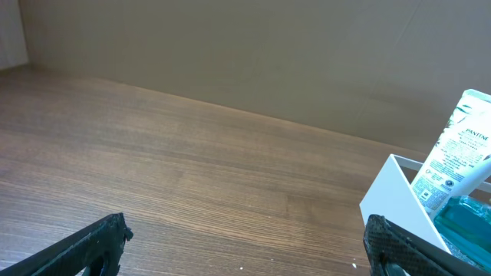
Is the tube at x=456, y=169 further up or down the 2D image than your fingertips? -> up
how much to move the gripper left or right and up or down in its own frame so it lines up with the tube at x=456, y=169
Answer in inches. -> right: 10 inches; down: 4 inches
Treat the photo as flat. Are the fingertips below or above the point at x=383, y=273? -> above
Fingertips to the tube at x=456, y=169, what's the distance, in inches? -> 13 inches
